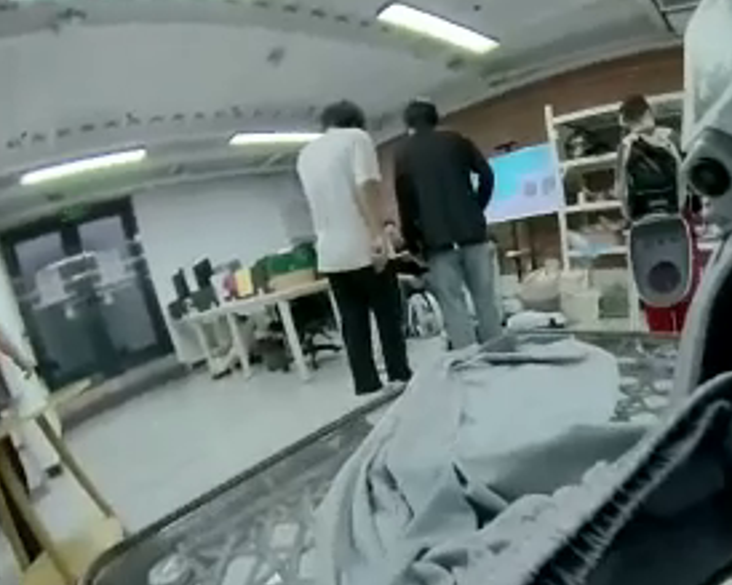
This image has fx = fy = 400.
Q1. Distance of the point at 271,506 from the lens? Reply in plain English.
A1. The distance between the lens and the point at 271,506 is 29.1 cm.

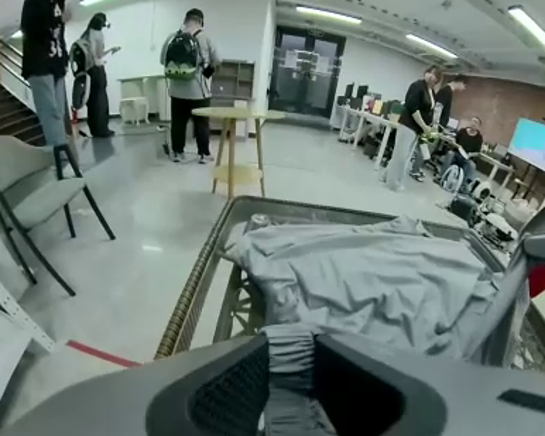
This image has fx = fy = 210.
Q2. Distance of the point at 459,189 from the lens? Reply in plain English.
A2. The distance between the lens and the point at 459,189 is 281.3 cm.

